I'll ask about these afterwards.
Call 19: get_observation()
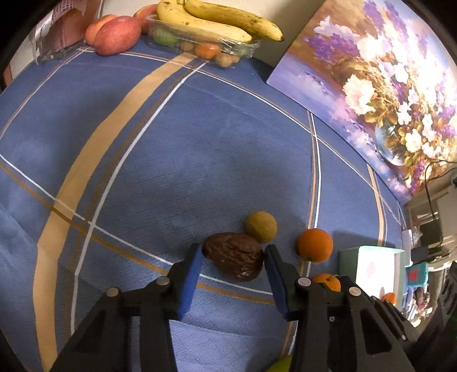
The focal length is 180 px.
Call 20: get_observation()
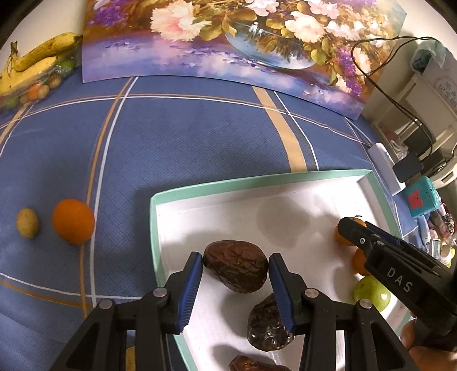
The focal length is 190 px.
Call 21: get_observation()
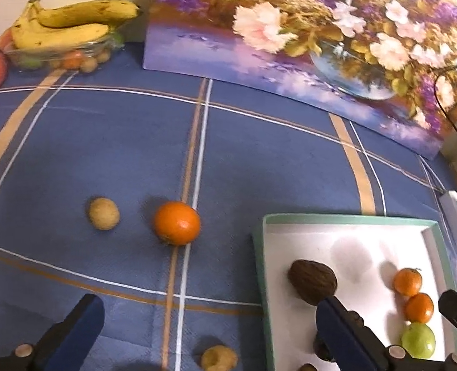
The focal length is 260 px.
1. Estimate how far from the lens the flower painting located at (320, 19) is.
~0.285m
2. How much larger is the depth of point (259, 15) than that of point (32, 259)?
~0.130m
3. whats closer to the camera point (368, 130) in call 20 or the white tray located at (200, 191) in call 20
The white tray located at (200, 191) in call 20
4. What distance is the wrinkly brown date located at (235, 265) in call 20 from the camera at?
~0.106m
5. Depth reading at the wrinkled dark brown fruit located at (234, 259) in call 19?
~0.112m
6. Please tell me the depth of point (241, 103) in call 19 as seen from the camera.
~0.195m
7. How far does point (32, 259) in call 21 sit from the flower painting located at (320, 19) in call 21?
~0.428m
